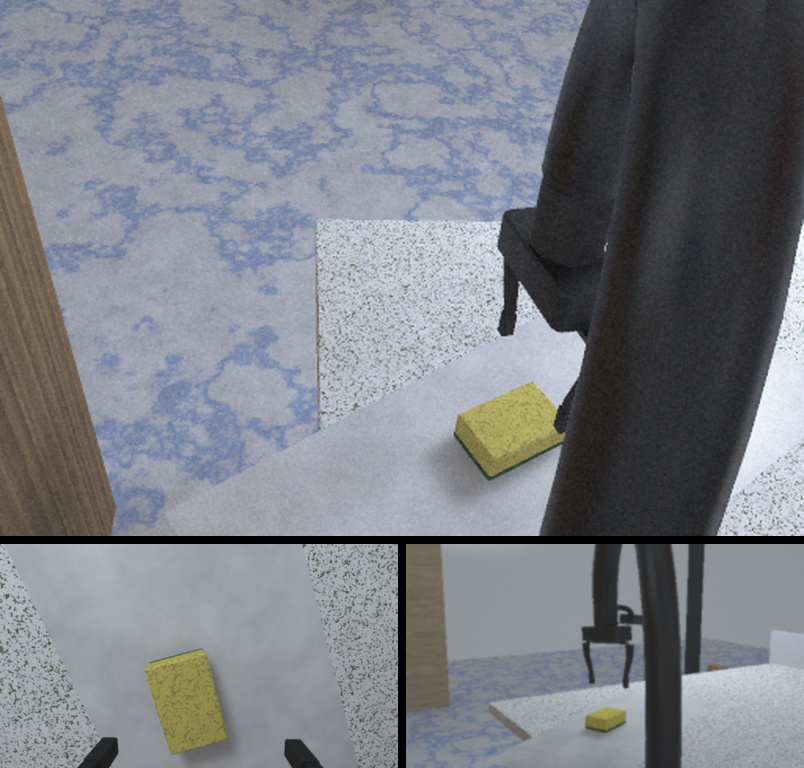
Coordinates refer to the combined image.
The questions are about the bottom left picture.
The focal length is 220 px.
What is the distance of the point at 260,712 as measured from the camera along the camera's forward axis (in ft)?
0.815

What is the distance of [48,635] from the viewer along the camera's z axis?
21.8 cm

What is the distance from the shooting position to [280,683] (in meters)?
0.244

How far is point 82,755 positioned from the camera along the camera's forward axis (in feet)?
0.793

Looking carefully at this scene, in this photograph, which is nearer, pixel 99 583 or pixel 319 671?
pixel 99 583

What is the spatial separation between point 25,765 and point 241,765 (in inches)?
9.26

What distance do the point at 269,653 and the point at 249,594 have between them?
65 mm

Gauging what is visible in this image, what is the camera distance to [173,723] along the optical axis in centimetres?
21.0

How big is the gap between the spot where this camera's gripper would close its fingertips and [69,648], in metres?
0.165

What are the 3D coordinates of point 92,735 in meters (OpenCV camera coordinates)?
(-0.114, 0.085, 0.239)

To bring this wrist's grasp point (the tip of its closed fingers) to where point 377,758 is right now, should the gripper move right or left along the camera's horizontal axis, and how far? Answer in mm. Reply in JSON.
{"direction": "right", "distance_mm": 214}

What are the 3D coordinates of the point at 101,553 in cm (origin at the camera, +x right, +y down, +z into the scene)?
(-9.1, -9.6, 20.9)

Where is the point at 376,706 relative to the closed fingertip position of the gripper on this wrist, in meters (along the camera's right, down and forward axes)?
(0.203, 0.000, 0.115)

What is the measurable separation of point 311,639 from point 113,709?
0.731 feet

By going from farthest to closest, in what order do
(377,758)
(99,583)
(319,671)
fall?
(377,758) > (319,671) > (99,583)

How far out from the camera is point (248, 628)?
0.760 feet

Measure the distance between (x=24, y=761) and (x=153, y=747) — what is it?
0.447 feet

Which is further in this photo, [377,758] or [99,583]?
[377,758]

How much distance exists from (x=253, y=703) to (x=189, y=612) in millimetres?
120

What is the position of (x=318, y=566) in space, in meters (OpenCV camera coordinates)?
(0.121, -0.090, 0.227)

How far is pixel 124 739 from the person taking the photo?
0.794 feet

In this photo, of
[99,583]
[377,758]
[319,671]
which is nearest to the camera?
[99,583]

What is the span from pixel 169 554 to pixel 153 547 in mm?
16

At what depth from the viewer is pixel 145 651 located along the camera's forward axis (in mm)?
228

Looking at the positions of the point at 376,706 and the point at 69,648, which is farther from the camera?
the point at 376,706

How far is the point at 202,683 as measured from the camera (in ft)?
0.673
